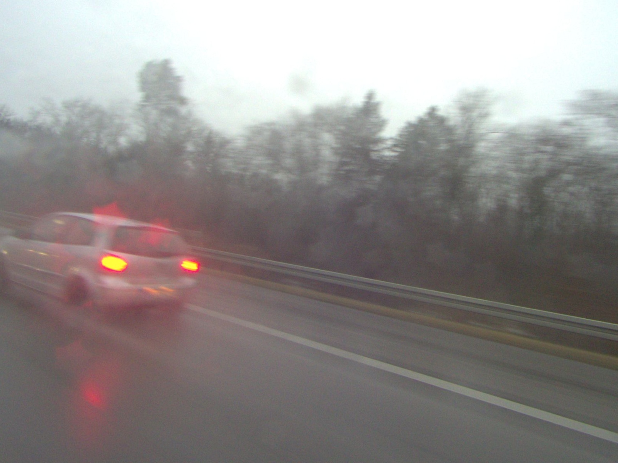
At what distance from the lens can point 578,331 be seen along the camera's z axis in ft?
23.8

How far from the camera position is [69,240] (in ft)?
18.3

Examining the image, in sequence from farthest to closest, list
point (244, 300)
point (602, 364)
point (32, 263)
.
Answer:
point (602, 364), point (32, 263), point (244, 300)

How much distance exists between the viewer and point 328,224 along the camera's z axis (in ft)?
54.3

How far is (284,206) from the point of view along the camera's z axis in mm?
31720

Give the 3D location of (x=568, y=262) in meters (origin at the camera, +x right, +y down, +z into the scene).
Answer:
(7.79, 0.90, 11.06)

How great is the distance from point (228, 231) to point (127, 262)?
132 cm

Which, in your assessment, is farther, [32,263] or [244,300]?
[32,263]

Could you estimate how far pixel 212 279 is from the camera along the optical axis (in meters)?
5.11

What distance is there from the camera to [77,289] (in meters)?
5.06

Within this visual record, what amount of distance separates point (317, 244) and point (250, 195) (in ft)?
87.7

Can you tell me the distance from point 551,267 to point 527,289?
0.96 meters

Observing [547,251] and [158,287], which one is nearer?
[158,287]

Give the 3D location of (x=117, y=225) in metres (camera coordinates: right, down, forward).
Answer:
(-2.52, -0.08, 5.17)

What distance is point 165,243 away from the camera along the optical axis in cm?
463

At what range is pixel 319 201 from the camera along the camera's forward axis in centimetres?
4339

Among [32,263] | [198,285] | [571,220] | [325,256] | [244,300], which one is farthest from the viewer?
[571,220]

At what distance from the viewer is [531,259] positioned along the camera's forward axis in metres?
11.7

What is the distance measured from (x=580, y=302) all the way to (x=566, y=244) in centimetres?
184

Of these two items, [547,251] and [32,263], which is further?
[547,251]

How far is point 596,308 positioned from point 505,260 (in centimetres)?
274

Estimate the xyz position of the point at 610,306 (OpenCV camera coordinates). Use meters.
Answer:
(8.72, 2.09, 10.57)

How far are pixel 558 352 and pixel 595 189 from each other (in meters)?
31.6
